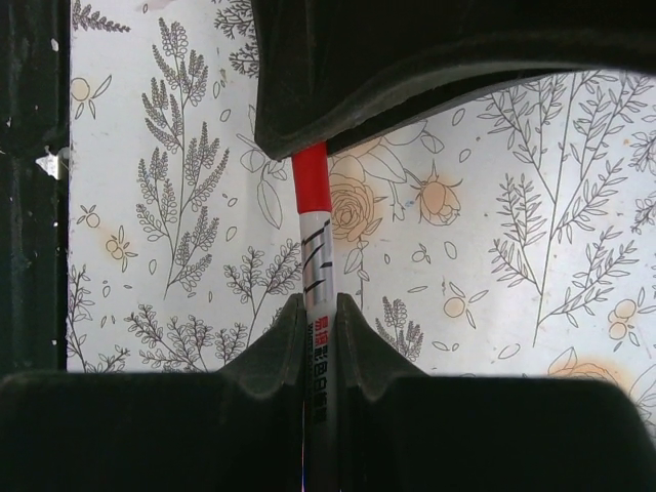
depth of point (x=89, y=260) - 17.0 centimetres.
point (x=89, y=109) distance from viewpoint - 15.9 centimetres.
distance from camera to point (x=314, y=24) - 8.9 centimetres.
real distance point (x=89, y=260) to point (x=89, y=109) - 6.2 centimetres.
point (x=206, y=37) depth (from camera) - 15.5 centimetres.
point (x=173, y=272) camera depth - 17.1 centimetres.
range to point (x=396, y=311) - 17.6 centimetres.
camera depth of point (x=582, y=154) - 16.5 centimetres.
